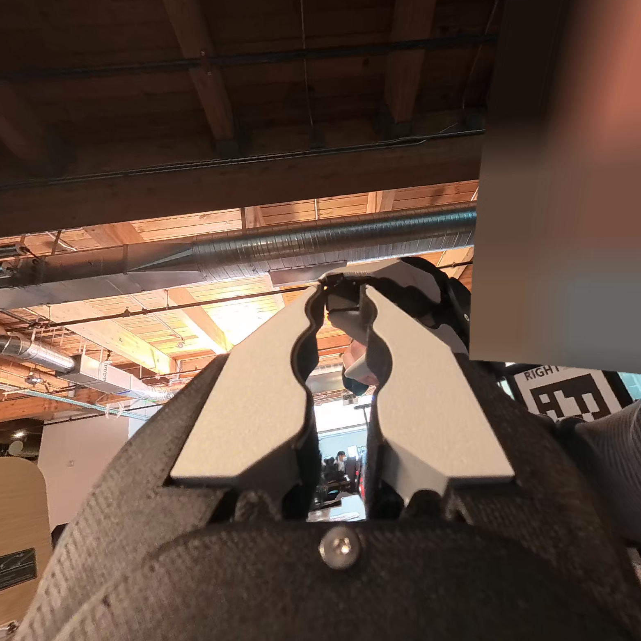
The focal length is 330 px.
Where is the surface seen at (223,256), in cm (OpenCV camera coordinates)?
(-75.2, -51.1, 269.5)

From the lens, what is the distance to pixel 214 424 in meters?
0.076

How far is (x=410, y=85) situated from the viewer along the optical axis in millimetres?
2113

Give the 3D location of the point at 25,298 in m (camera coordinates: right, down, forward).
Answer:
(-2.293, -0.174, 2.791)

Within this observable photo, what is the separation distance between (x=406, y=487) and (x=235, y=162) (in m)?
2.760

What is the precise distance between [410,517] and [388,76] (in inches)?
112.88

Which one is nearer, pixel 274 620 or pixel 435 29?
pixel 274 620

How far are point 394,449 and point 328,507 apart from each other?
9.005 ft

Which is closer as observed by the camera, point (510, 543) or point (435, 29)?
point (510, 543)

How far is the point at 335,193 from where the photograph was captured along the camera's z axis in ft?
8.360

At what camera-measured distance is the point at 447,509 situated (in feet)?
0.197

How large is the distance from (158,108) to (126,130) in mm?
315

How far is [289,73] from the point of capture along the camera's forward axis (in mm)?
2287

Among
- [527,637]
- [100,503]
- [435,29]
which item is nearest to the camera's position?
[527,637]

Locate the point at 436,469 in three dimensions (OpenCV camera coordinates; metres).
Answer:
(0.023, 0.029, 0.063)

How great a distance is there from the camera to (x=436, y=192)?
3469 mm

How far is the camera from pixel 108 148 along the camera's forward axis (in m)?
2.579

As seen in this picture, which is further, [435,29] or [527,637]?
[435,29]

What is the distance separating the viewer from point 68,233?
3373 mm

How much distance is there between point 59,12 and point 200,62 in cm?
86.1

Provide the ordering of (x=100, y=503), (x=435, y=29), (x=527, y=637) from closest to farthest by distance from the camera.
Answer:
1. (x=527, y=637)
2. (x=100, y=503)
3. (x=435, y=29)

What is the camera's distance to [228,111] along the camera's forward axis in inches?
89.39
